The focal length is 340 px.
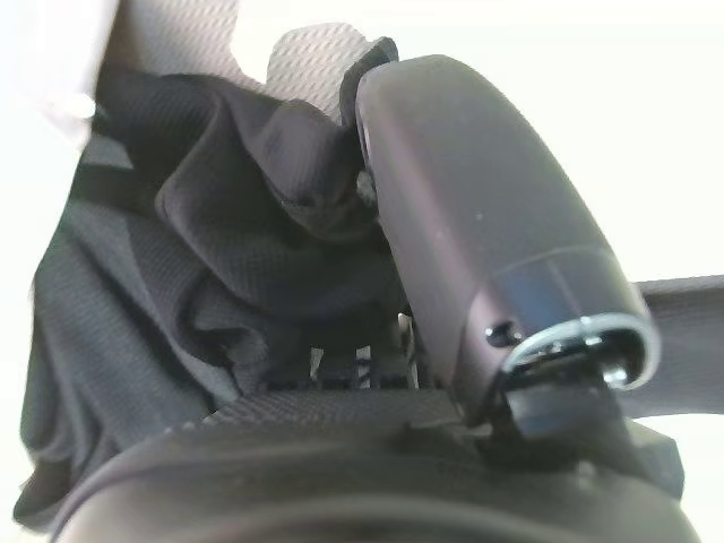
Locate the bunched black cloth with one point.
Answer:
[171,260]

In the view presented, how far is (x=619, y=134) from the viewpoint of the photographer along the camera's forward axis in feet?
0.37

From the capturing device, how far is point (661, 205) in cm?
11.9

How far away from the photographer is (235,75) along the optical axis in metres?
0.14

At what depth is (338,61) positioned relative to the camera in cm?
12.9
